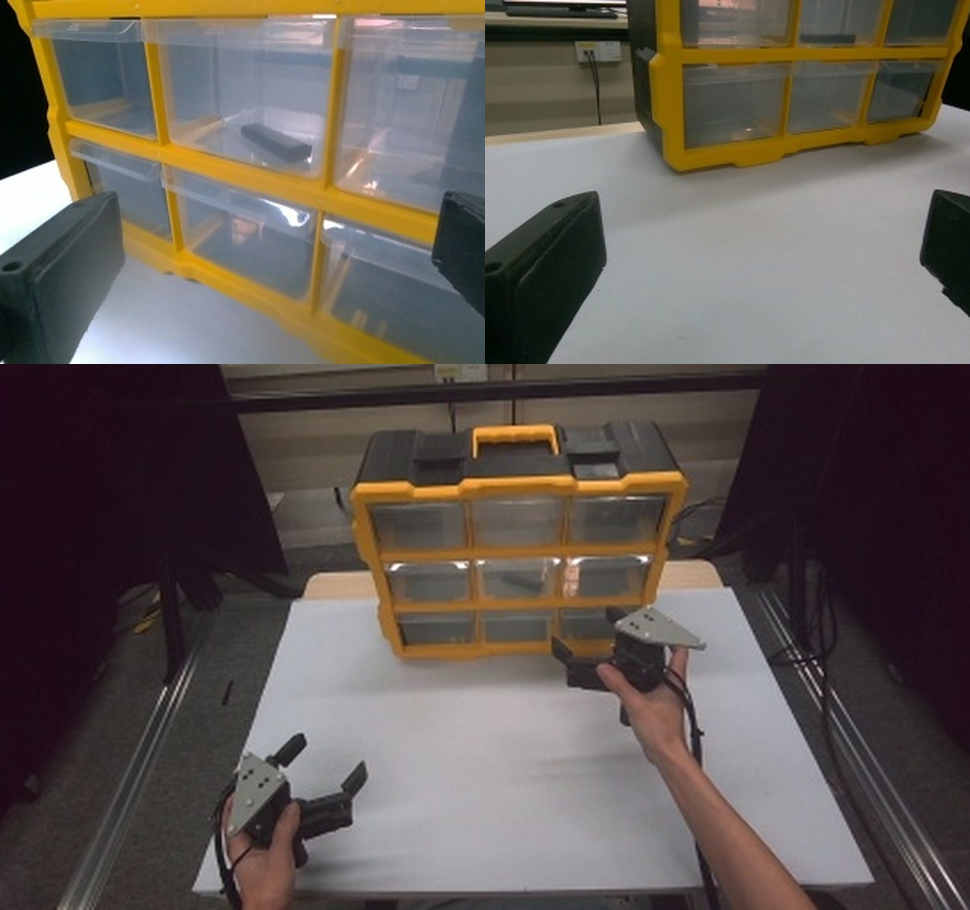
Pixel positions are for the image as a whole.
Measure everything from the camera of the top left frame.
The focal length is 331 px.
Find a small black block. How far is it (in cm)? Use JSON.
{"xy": [276, 142], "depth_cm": 18.5}
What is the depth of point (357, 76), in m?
0.14
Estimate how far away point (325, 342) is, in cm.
20.6
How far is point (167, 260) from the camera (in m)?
0.27
